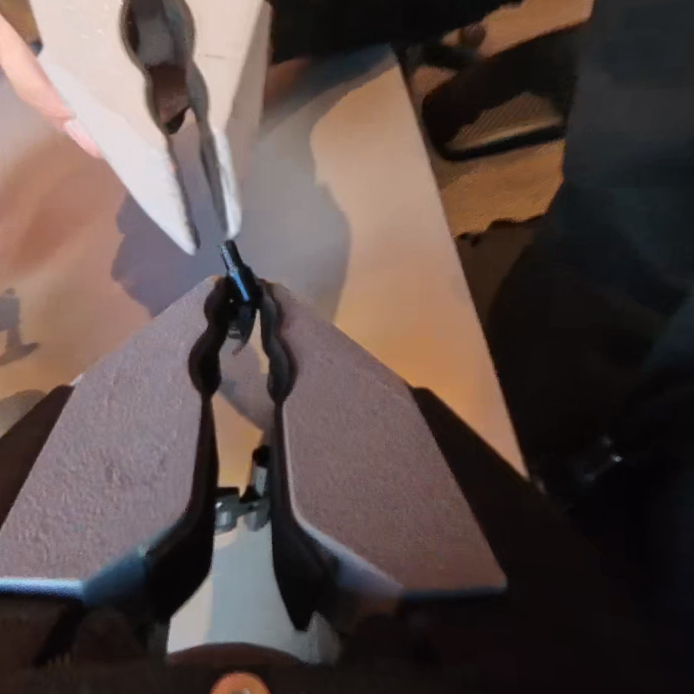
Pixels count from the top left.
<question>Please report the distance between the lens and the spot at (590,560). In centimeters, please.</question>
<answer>7</answer>
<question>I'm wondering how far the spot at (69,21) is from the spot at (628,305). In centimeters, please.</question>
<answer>19</answer>
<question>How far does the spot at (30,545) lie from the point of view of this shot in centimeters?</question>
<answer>6</answer>
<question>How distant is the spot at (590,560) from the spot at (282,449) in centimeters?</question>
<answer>4</answer>
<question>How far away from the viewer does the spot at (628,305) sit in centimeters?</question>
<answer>19</answer>
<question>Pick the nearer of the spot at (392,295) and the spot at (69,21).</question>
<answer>spot at (69,21)</answer>
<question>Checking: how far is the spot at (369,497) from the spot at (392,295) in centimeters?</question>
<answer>15</answer>
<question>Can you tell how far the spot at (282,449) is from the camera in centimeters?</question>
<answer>8</answer>
